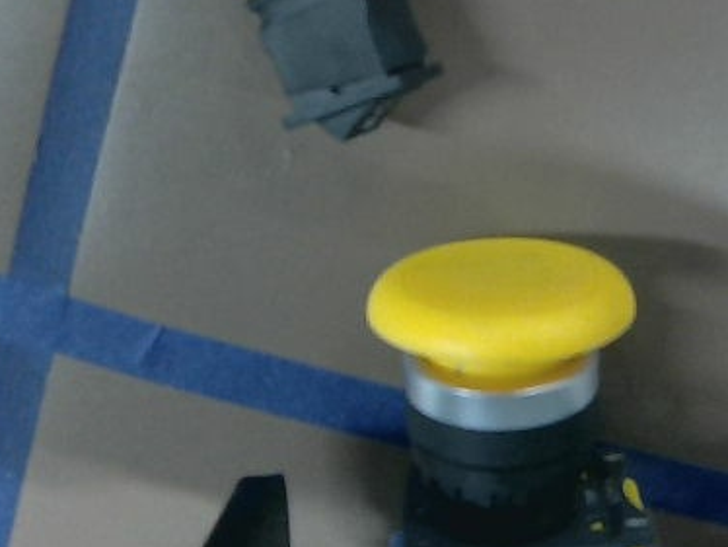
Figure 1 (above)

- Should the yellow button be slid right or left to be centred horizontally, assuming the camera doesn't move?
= left
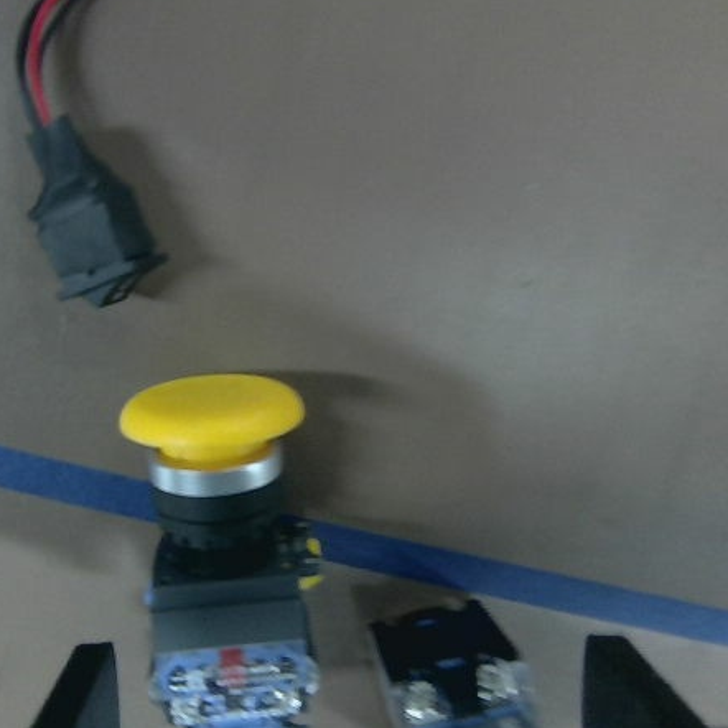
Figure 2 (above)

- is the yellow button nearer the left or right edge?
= left
